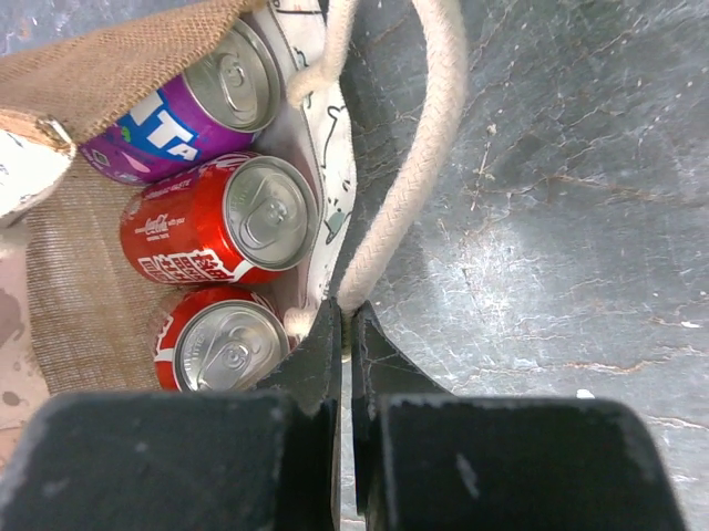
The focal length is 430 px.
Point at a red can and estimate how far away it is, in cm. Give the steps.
Pixel: (233, 220)
Edge pixels: (217, 158), (219, 280)
Span in the image = √((219 - 217)² + (280 - 158)²) = 122 px
True span ≈ 6.0 cm
Distance from the camera = focal length × true span / span in the image = 430 × 6.0 / 122 = 21.1 cm
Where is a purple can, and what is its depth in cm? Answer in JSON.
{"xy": [211, 111], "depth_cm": 19.1}
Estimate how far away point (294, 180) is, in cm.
21.5
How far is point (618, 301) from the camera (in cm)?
18.1
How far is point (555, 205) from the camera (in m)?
0.18
